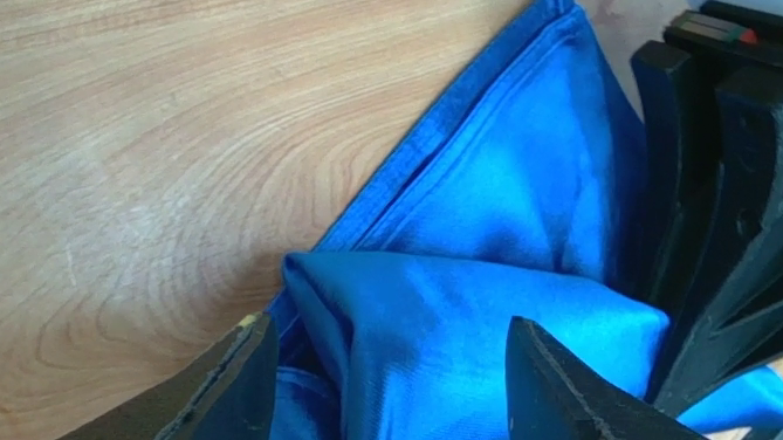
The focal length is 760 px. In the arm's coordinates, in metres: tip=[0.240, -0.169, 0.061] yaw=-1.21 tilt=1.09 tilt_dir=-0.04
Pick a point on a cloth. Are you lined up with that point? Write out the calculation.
Cloth: at (485, 232)
Spot straight below the gripper: (258, 330)
Error right in the picture ≈ 0.078 m
Error up in the picture ≈ 0.031 m
Picture right, in the arm's axes = (cos(yaw), sin(yaw)) = (cos(-1.21), sin(-1.21)) = (0.353, -0.936)
Picture up, in the arm's axes = (-sin(yaw), cos(yaw)) = (0.936, 0.353)
Move = error right × picture right + error up × picture up = 0.078 × (0.353, -0.936) + 0.031 × (0.936, 0.353) = (0.057, -0.062) m
Goal = tip + move = (0.240, -0.169) + (0.057, -0.062) = (0.297, -0.231) m
Distance to move = √(0.057² + (-0.062)²) = 0.084 m
Lined up (within 0.02 m)? 0.084 ≥ 0.02, so no
